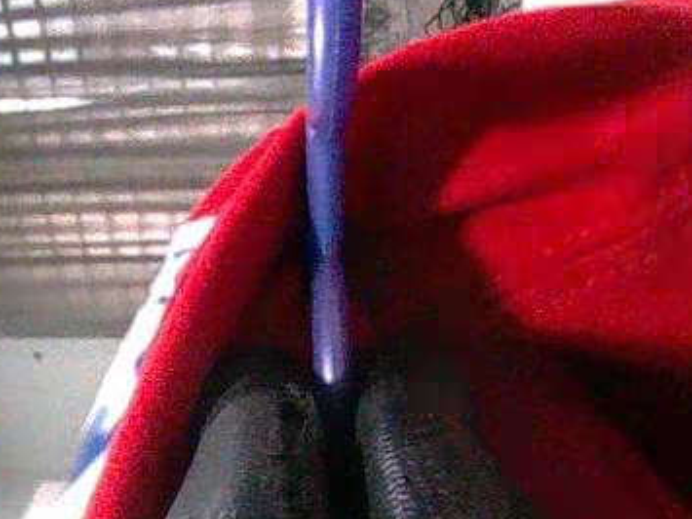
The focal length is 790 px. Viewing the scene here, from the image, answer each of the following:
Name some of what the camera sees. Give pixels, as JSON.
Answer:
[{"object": "thin purple hanger bar", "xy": [336, 86]}]

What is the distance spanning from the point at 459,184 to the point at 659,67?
30 mm

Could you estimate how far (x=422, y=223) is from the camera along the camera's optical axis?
10.7 centimetres

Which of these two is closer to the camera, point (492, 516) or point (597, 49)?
point (492, 516)

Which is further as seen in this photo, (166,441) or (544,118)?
(544,118)

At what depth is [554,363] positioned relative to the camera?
0.110m

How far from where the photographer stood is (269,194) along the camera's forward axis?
9.2 centimetres

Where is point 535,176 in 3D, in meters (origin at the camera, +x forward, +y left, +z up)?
(0.106, -0.025, 0.011)

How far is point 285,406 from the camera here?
77 millimetres

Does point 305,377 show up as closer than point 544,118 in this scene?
Yes

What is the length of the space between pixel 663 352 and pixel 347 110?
0.186ft

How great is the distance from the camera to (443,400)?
79 mm

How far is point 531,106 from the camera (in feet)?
0.338

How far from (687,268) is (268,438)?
66 mm

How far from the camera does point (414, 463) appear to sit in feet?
0.225

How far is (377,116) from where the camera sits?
0.098 metres

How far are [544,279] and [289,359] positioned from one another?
40 millimetres

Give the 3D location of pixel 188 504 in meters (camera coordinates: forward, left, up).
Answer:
(0.066, 0.014, -0.021)
